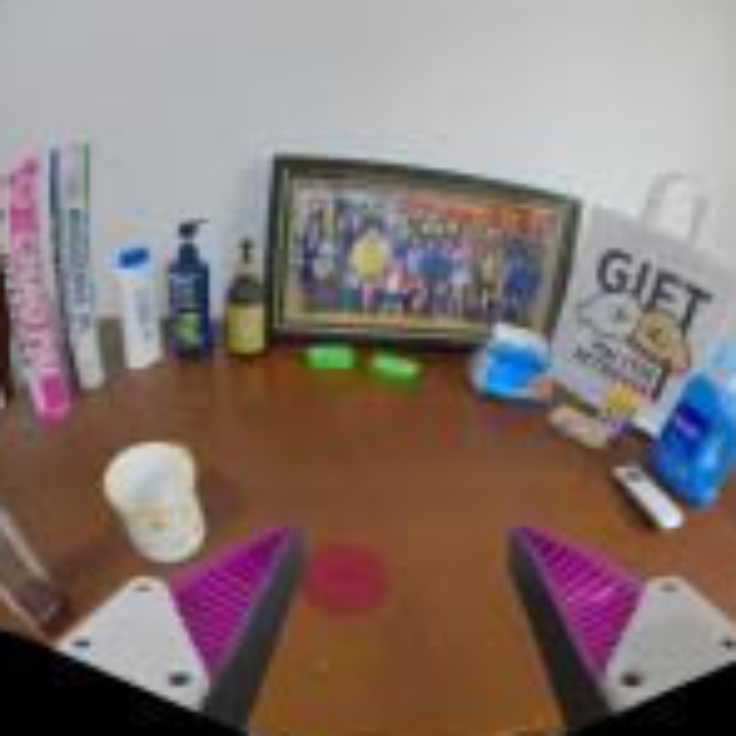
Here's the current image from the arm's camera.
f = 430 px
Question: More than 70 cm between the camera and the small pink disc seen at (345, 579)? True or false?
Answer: false

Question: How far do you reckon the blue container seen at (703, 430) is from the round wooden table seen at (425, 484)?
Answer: 41.0 cm

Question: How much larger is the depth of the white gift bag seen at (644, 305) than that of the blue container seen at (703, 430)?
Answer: 13.4 cm

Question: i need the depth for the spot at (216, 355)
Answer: 74.7 cm

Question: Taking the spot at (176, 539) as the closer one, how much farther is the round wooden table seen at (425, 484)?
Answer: 16.1 cm

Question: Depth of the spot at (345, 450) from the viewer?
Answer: 57.3 cm

